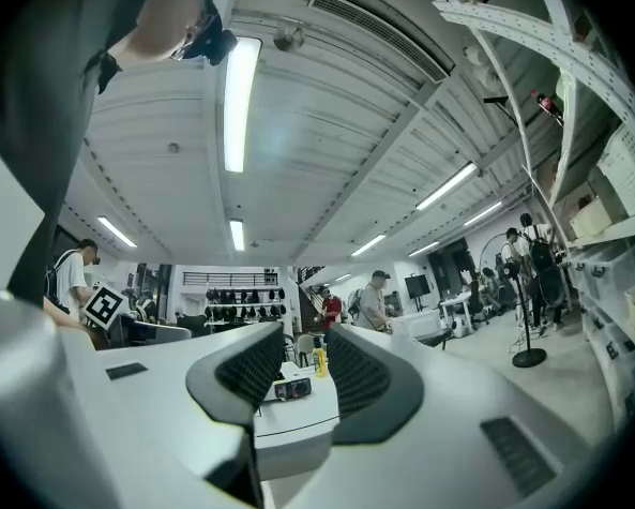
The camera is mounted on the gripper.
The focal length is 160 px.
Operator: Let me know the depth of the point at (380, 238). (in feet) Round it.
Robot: 12
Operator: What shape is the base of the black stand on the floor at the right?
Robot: The base of the stand is round and flat, like a disc.
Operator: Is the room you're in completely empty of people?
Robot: No, several people are there.
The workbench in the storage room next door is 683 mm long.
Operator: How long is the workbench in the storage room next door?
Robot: The workbench in the storage room next door is 683 mm long.
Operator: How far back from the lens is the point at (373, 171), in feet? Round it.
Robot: 6
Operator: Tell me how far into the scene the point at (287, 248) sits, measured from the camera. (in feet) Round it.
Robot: 15
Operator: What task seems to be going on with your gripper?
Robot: Your gripper seems to be held open facing a white table with a few small items on it, perhaps to pick one up.
